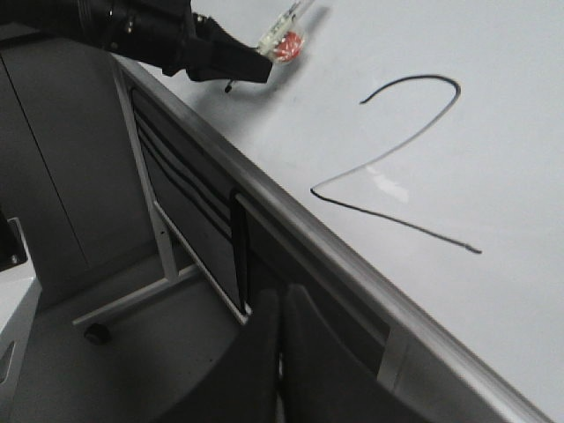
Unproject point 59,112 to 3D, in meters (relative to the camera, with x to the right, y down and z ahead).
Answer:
(-0.483, -0.192, 0.930)

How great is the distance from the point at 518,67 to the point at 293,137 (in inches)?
7.67

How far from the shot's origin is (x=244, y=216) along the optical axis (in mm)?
619

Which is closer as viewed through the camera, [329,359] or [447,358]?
[329,359]

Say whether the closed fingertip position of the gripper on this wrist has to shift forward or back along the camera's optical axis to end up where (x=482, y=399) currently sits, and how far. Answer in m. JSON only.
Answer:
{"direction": "forward", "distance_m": 0.154}

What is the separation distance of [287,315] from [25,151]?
1029 millimetres

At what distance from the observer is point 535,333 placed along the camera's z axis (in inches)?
10.36

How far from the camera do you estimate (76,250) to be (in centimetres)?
119.6

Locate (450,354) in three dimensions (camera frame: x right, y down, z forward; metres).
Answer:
(0.111, 0.102, 0.291)

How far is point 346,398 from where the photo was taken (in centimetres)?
6.6

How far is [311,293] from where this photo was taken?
1.651 feet

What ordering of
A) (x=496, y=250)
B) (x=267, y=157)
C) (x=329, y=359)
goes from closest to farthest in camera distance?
(x=329, y=359), (x=496, y=250), (x=267, y=157)

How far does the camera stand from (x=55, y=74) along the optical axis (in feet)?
2.893

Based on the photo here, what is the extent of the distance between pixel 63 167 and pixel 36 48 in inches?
11.16

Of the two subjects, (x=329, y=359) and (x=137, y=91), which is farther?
(x=137, y=91)

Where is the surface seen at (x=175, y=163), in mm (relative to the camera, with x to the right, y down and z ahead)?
(-191, -67, 750)

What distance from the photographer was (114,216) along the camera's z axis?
3.858ft

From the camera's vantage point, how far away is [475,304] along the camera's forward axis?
0.944 ft

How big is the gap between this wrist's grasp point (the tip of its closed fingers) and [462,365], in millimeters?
217

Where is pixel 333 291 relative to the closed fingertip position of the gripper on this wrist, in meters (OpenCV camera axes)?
(0.046, 0.055, 0.305)

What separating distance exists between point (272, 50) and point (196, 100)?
166 mm

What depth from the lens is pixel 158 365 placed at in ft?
3.833

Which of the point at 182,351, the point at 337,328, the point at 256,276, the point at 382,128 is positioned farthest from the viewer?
the point at 182,351

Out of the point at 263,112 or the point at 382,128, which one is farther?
the point at 263,112

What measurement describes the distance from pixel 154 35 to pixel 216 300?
1.068m

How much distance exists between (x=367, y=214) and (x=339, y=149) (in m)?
0.068

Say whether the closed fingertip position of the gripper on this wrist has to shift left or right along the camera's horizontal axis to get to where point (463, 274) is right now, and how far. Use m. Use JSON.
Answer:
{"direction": "right", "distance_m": 0.121}
